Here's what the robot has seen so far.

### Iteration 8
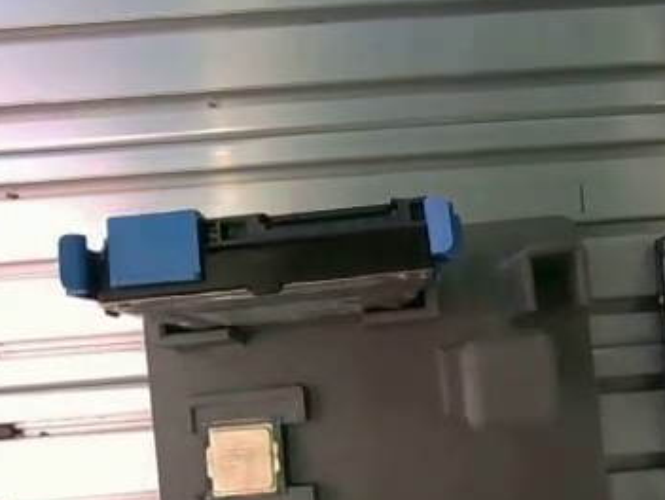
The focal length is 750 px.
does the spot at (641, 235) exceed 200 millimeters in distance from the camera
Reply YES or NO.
YES.
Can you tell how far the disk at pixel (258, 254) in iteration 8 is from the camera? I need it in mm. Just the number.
225

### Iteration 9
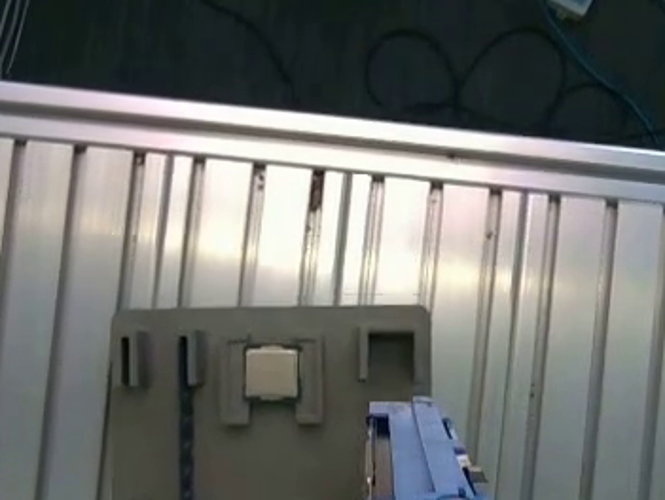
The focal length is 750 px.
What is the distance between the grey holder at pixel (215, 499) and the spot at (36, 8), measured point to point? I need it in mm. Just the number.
1223
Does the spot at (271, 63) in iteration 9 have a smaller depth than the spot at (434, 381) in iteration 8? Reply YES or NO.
NO.

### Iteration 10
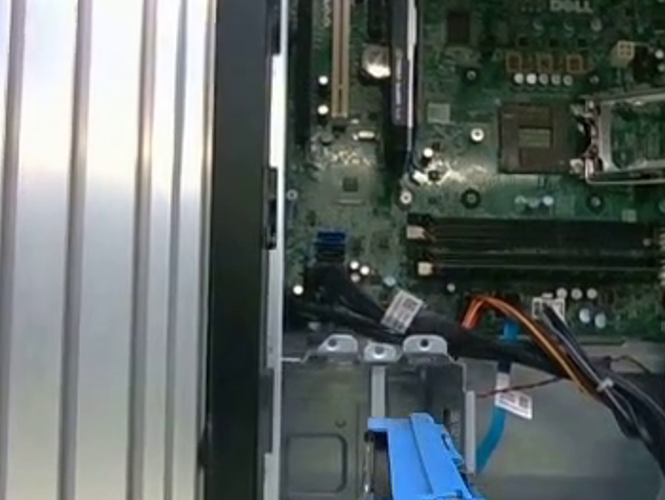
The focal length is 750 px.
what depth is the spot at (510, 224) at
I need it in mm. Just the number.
438
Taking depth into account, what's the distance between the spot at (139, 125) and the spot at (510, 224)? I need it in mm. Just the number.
232

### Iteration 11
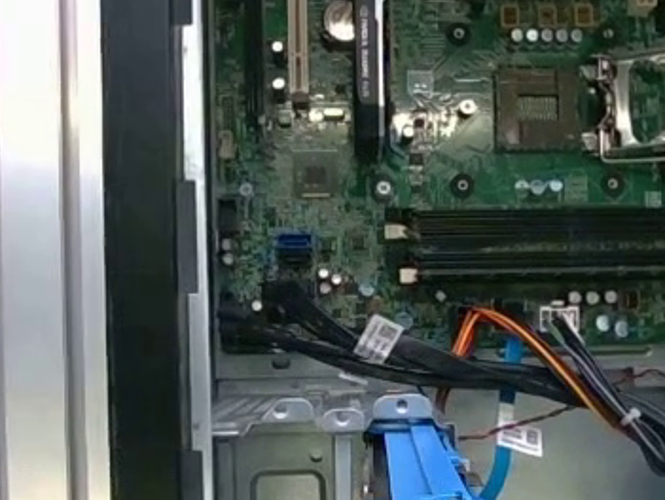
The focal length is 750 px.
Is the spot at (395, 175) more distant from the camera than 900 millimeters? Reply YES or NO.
NO.
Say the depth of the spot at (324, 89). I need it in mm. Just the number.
376
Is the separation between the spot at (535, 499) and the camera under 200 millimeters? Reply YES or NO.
NO.

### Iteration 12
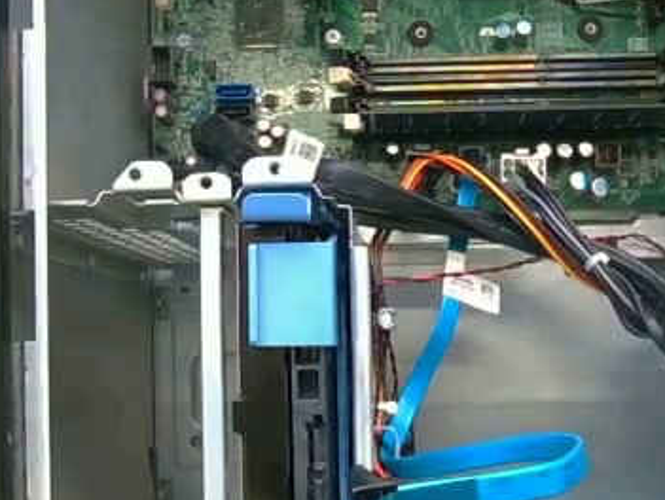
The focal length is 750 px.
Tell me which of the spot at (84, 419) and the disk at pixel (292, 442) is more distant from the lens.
spot at (84, 419)
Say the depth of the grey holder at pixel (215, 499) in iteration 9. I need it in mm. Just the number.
477
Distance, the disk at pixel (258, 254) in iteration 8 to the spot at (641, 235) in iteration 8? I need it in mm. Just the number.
235
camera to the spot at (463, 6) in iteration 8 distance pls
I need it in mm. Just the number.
399
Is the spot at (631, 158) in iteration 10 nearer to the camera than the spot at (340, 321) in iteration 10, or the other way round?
spot at (340, 321) in iteration 10
